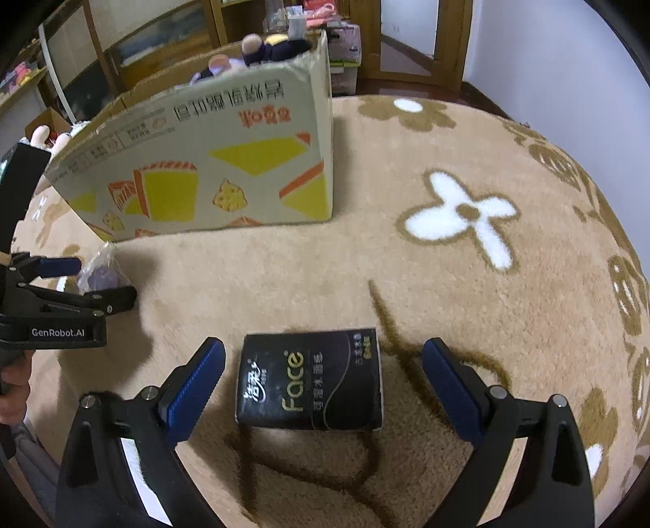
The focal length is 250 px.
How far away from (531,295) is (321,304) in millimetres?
140

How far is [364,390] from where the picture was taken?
92 millimetres

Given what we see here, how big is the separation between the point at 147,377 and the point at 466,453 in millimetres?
191

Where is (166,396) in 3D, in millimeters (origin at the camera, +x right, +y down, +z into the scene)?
(-51, 41, 62)

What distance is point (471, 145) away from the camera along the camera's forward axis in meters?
0.202

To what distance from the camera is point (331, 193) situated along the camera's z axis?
15.6cm

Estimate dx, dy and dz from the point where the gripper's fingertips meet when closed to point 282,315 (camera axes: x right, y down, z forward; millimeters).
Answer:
(-24, -10, 11)

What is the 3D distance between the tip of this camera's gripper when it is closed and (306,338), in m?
0.023

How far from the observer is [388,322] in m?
0.129

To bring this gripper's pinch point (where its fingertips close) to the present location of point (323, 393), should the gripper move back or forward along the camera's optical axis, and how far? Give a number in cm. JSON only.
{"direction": "back", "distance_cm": 3.5}

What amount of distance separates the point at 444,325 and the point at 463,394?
0.061 metres

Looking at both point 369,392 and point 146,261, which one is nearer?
point 369,392

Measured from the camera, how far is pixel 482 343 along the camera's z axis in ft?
0.376

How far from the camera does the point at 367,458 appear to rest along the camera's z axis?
0.094 m

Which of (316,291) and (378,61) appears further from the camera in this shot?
(378,61)

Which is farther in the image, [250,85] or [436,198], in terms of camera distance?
[436,198]

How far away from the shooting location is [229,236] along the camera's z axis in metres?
0.173

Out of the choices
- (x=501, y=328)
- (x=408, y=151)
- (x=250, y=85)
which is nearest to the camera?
(x=250, y=85)

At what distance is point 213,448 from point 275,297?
9.7 centimetres

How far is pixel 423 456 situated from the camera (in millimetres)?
90

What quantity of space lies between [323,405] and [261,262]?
0.099m

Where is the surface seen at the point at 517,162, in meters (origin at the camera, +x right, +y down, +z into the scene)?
(0.205, -0.114, 0.188)

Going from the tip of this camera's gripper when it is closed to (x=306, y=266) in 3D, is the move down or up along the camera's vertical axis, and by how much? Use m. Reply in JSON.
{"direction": "up", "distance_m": 0.039}

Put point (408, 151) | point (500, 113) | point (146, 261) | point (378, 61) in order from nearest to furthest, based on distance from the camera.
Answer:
point (146, 261)
point (408, 151)
point (500, 113)
point (378, 61)

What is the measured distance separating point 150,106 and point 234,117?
48 millimetres

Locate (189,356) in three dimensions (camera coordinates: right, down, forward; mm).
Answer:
(-81, 52, 130)

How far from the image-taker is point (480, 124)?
226 millimetres
